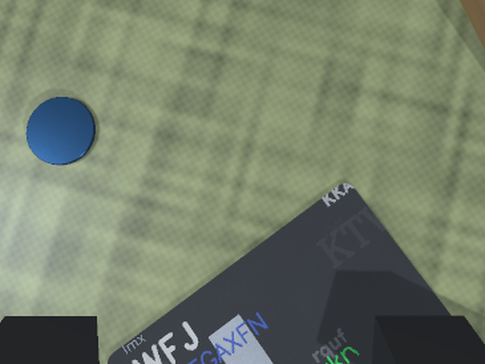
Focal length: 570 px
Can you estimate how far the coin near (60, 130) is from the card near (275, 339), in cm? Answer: 8.7 centimeters
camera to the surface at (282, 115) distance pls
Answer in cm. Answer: 16.8 centimeters
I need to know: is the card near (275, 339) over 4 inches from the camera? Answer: yes
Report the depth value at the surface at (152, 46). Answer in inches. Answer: 6.8 inches
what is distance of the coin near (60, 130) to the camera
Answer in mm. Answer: 170 millimeters
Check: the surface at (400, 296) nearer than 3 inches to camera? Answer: no
